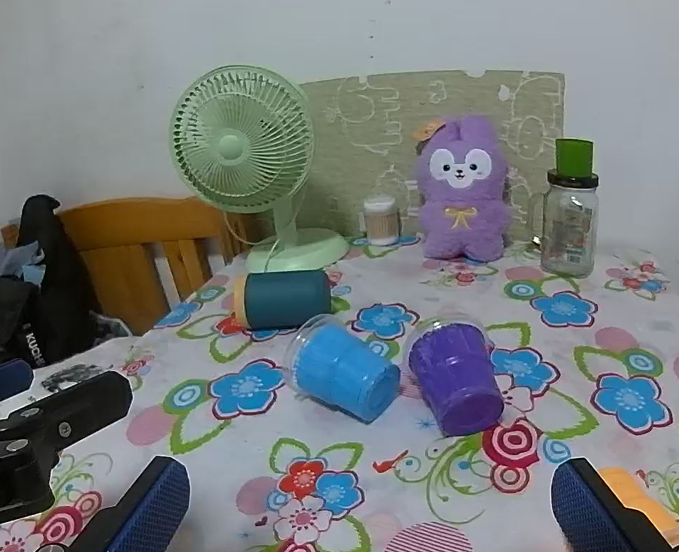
farther from viewpoint the spot at (314,290) vs the blue cup at (344,370) - the spot at (314,290)
greater camera distance (the spot at (666,65), the purple cup at (453,379)) - the spot at (666,65)
the spot at (299,126) range from camera - 56 centimeters
Euclidean distance the spot at (117,409) to the purple cup at (453,379) - 24 centimeters
the spot at (117,409) compared to the spot at (256,90), nearer - the spot at (117,409)
farther of the spot at (265,172) and the spot at (42,277) - the spot at (42,277)
the blue cup at (344,370) ↔ the spot at (299,126) distance - 36 centimeters
